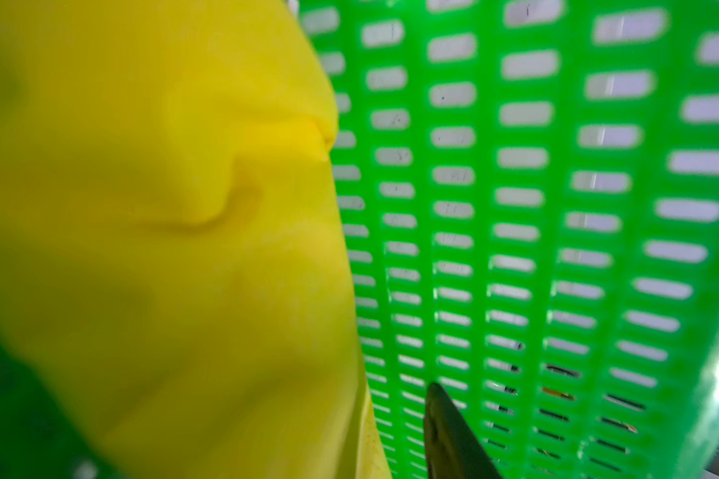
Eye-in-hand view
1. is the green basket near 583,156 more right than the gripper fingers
yes
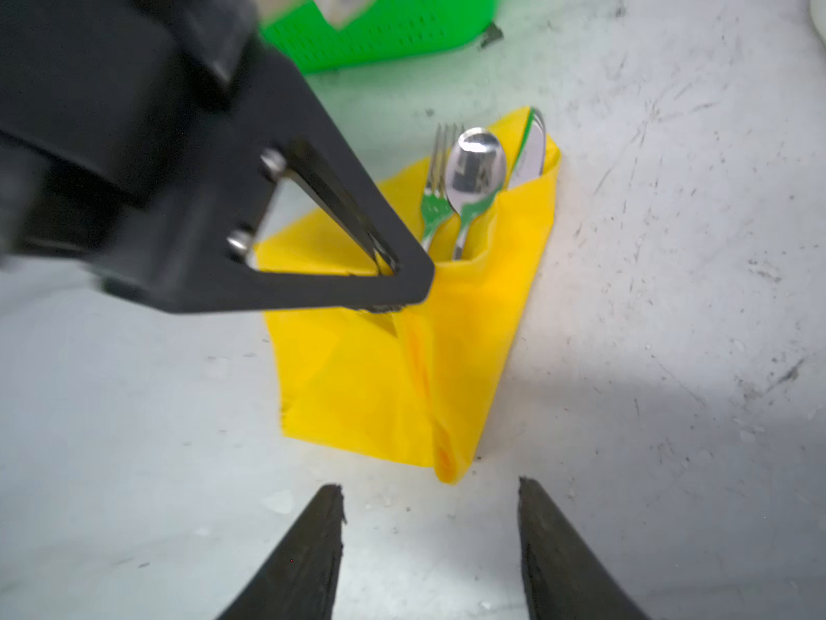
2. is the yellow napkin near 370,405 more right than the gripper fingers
no
